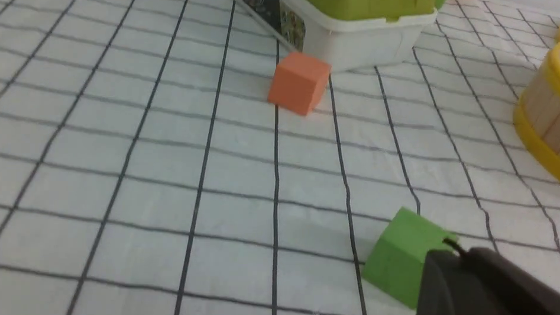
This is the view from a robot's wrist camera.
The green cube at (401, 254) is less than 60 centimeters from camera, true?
yep
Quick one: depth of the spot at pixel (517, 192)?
It's 41.0 centimeters away.
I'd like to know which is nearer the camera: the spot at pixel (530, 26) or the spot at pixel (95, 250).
I'd say the spot at pixel (95, 250).
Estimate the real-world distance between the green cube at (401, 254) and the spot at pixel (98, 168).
approx 18.6 centimeters
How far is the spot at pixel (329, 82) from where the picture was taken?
It's roughly 48.1 centimeters from the lens.
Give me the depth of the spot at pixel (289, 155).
It's about 38.2 centimeters away.
